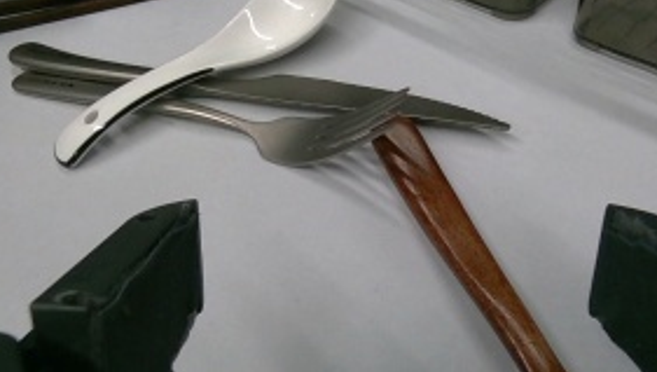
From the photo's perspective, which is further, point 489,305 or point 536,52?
point 536,52

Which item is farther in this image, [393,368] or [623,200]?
[623,200]

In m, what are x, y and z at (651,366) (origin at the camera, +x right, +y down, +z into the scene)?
(0.050, 0.028, 0.077)

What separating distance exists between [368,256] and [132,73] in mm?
138

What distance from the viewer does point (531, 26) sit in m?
0.207

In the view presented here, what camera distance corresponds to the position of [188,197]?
0.177m

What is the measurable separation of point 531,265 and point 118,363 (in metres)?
0.112

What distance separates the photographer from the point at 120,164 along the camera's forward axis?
193 millimetres

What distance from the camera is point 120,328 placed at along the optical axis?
65 millimetres

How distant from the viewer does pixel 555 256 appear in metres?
0.140

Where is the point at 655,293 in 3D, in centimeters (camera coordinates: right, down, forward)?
(4.9, 1.6, 7.4)

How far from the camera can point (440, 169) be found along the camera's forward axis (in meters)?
0.164

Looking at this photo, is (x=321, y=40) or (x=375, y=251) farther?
(x=321, y=40)

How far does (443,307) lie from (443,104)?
0.246 feet

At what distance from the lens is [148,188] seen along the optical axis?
0.183 meters

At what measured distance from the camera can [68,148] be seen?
193 mm

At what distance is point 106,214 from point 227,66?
0.073m

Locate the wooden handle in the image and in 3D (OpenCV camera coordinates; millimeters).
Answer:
(471, 260), at (40, 21, 139)
